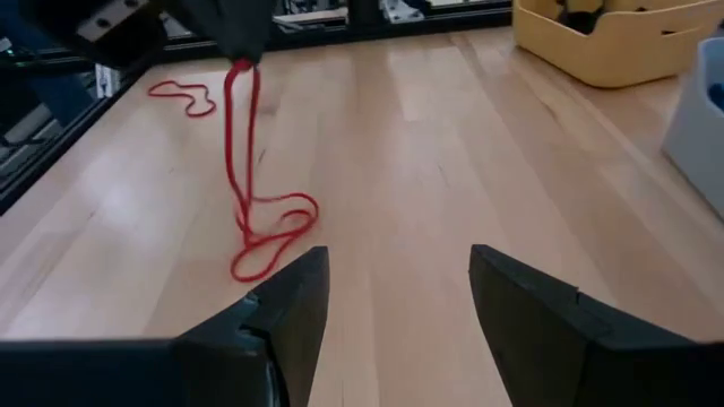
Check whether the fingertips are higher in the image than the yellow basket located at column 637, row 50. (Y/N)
N
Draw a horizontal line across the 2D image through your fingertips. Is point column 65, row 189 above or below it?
above
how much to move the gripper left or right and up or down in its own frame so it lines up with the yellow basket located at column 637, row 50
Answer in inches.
10.0 in to the right / 2.8 in up
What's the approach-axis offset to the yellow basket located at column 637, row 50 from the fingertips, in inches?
about 11.3 in
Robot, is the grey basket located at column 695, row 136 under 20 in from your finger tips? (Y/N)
Y
